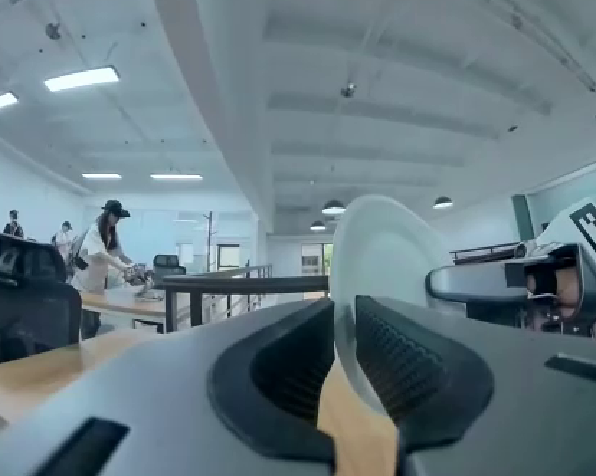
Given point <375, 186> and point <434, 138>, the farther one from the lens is point <375, 186>.
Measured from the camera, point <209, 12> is 0.79 metres away.
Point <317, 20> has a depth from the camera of 1.82 metres.
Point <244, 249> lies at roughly 6.98 metres from the camera.
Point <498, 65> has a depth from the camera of 1.81 metres.
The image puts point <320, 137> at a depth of 4.54 metres.
